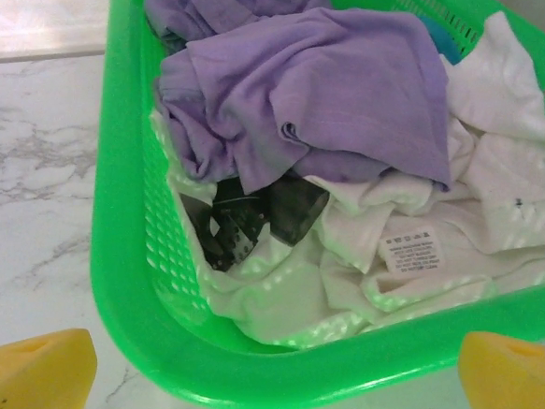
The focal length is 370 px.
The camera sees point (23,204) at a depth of 28 cm.
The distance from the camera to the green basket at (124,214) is 15 cm.
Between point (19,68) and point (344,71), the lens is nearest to point (344,71).
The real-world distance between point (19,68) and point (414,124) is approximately 41 cm.
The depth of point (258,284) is 20 cm.
